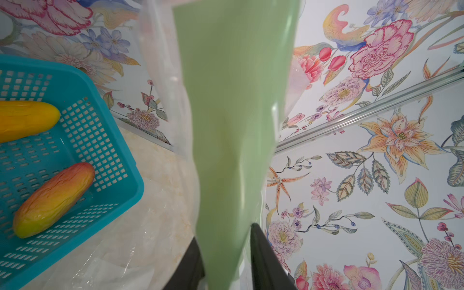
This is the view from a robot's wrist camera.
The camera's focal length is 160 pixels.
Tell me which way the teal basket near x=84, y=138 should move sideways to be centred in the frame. right
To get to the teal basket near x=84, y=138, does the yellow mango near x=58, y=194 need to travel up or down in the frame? up
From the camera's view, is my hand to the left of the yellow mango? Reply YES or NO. NO
